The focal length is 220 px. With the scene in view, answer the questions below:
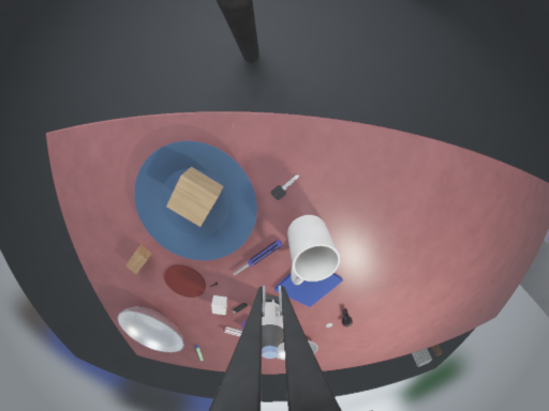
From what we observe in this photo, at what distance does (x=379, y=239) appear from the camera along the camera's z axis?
0.408m

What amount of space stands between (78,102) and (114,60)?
416 millimetres

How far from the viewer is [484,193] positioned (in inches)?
14.75

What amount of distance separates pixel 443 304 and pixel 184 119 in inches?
34.85

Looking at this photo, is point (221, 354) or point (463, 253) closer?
point (463, 253)

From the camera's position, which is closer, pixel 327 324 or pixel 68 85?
pixel 327 324

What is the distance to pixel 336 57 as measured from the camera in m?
1.020

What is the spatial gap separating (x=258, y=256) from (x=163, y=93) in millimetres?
1177

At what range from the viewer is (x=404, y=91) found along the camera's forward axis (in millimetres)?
1093

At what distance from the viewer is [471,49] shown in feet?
2.952

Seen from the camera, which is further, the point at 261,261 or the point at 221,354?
the point at 221,354

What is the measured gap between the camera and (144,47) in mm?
926

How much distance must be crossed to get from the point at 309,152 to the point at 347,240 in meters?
0.186

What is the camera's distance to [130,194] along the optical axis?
0.349 meters

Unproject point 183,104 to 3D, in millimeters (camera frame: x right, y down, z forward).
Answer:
(-518, -579, 1105)

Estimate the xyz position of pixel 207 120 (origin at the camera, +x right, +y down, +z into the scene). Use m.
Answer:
(-0.101, -0.128, 0.306)

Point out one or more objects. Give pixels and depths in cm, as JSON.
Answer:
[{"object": "bottle", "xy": [271, 328], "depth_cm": 37.6}, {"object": "screwdriver", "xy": [262, 255], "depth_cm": 39.4}, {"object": "plate", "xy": [223, 216], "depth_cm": 37.0}, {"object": "mug", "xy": [315, 257], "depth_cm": 37.5}, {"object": "coaster", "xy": [184, 280], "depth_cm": 43.2}, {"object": "block", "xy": [194, 196], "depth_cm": 30.2}]

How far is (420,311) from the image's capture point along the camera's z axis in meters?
0.544
